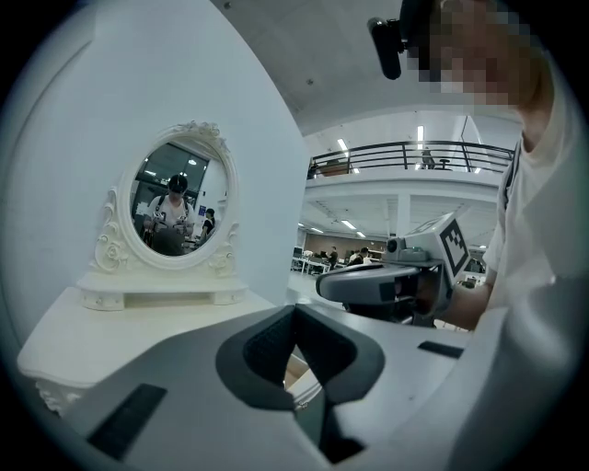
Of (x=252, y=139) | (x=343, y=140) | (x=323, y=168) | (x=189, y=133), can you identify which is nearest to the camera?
(x=189, y=133)

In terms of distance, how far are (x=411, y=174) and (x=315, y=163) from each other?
2431 mm

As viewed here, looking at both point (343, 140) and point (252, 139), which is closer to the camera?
point (252, 139)

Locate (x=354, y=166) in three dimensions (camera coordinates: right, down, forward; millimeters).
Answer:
(1504, -1677, 3015)

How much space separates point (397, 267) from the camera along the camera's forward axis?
0.135m

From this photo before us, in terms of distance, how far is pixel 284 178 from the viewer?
1.031 m

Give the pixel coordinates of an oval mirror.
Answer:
(176, 207)

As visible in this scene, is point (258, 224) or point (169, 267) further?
point (258, 224)

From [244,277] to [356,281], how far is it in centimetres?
81.4

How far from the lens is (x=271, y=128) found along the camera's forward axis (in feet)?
2.779

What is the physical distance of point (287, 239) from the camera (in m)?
1.146

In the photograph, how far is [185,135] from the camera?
457 mm

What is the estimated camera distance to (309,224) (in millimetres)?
4969

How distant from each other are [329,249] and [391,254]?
539.2 cm

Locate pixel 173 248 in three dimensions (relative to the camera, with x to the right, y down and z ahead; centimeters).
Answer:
(-53.9, 5.9, 51.6)

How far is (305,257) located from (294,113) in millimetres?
5433

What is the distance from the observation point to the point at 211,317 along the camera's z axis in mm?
456

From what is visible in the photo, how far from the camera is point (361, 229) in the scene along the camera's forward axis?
16.244ft
